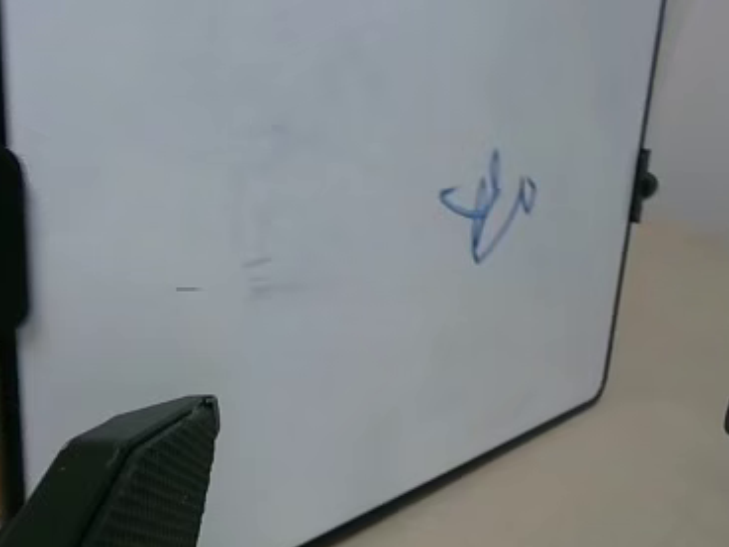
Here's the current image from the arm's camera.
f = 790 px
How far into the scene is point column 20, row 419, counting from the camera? 14.3 cm, roughly.
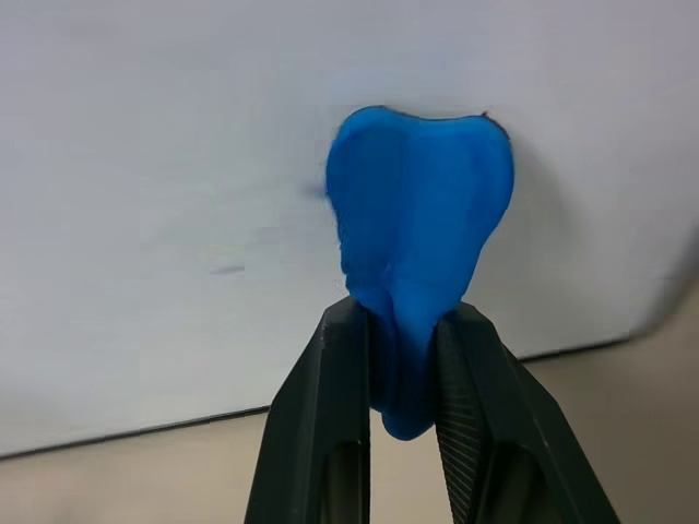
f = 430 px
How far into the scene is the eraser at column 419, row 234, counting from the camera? 8.3 cm, roughly.
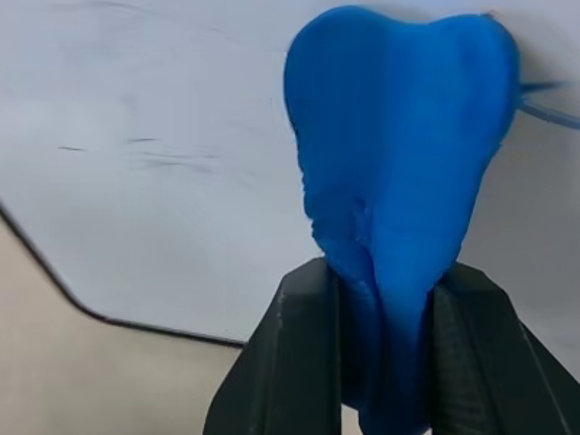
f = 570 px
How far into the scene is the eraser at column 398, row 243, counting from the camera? 8.5 cm, roughly.
